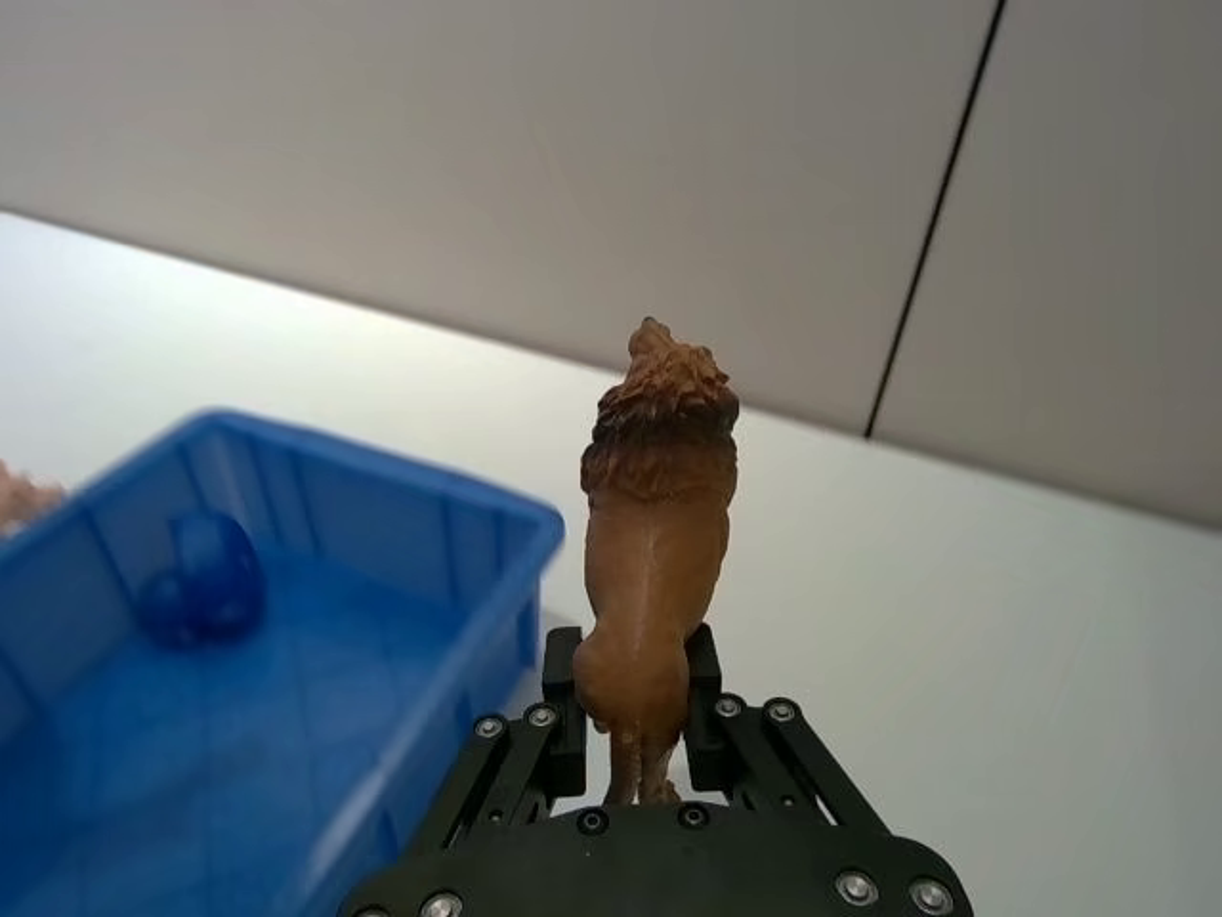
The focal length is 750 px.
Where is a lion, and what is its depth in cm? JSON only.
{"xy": [648, 554], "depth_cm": 15.7}
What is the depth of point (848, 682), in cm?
32.4
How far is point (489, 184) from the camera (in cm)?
48.9
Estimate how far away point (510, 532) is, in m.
0.30
